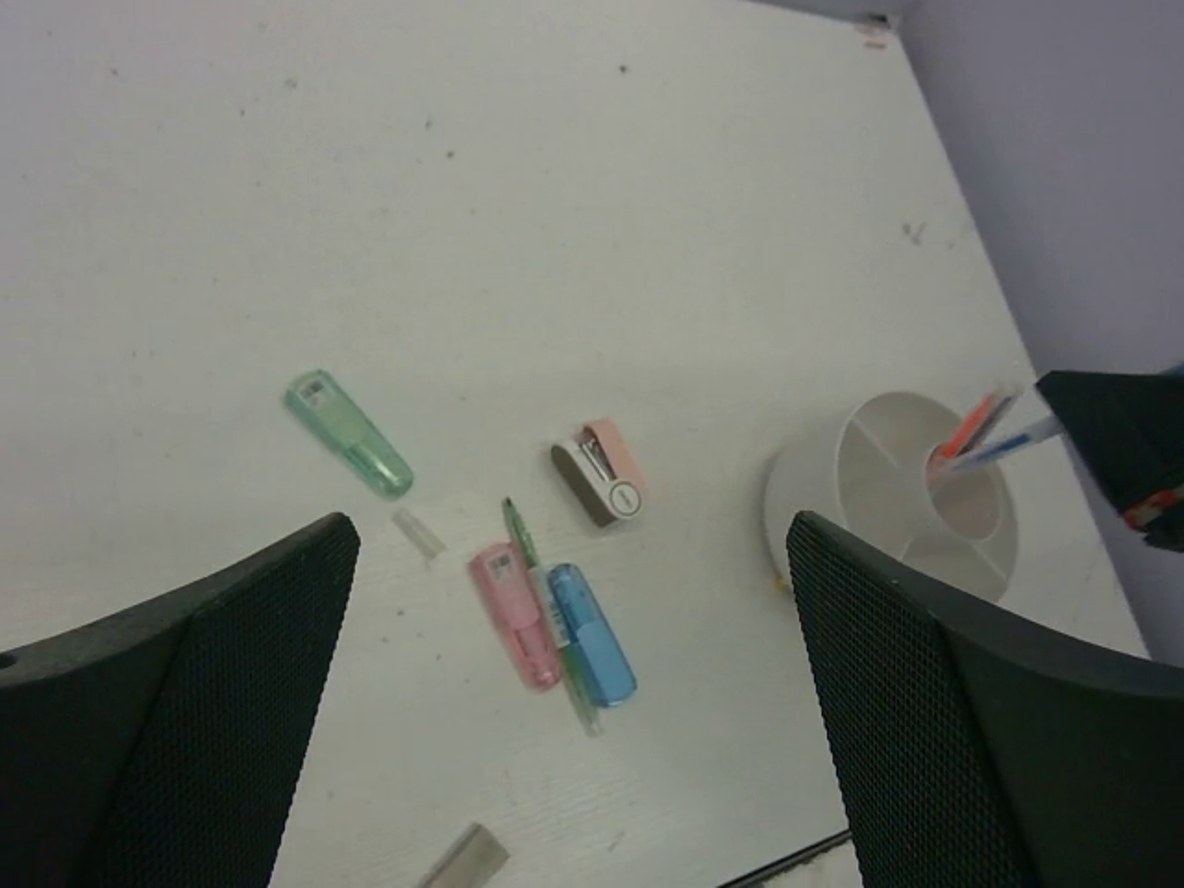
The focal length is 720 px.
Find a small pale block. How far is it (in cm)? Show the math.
Location: (420, 537)
Endpoints: (394, 511), (438, 554)
Apparent size = √((438 − 394)² + (554 − 511)²) = 62 px
Physical size ≈ 3.4 cm
Distance from the camera = focal length × physical size / apparent size = 720 × 3.4 / 62 = 39.5 cm
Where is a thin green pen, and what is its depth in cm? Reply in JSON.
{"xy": [520, 533], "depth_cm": 42.5}
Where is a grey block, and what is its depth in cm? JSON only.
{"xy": [463, 861], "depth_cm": 35.4}
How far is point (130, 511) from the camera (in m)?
0.35
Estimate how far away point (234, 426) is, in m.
0.39
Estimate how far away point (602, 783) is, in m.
0.40
